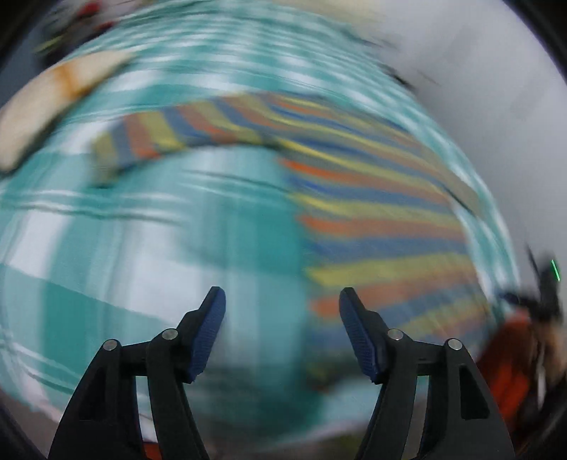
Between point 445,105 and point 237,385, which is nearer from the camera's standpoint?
point 237,385

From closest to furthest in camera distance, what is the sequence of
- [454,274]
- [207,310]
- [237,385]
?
[207,310] → [237,385] → [454,274]

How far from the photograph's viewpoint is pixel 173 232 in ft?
0.566

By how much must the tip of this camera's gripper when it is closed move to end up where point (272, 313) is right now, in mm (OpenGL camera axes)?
(-6, -29, -37)

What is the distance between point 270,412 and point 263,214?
178 millimetres

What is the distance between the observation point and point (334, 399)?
15.2 cm

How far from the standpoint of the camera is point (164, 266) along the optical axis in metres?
0.157

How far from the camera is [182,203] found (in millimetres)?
187

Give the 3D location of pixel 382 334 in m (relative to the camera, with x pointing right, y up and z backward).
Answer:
(0.041, -0.040, -0.073)

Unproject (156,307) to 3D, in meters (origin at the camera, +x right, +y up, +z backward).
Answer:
(-0.094, -0.056, -0.141)

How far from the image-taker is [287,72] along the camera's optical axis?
0.445 metres

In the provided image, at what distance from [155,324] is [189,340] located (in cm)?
9.1

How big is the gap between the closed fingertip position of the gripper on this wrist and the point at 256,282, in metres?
0.049

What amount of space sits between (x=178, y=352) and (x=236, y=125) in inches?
10.91

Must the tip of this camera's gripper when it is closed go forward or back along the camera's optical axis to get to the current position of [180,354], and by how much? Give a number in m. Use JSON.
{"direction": "back", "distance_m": 0.065}

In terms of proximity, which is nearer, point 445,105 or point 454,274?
point 454,274

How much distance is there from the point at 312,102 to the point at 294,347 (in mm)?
414

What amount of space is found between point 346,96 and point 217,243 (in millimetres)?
508

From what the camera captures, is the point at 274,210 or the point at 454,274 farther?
the point at 454,274

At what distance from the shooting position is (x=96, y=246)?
14.4 centimetres

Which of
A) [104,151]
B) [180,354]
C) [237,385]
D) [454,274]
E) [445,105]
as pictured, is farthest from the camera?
[445,105]

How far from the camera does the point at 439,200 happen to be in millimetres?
355

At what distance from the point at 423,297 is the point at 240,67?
55.4 centimetres

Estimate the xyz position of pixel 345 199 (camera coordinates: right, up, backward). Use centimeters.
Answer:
(8.0, 4.3, -26.0)

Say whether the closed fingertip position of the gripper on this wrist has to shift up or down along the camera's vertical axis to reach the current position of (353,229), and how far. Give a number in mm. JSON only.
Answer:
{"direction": "up", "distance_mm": 41}

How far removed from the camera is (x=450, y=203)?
0.368m

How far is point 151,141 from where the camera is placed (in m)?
0.209
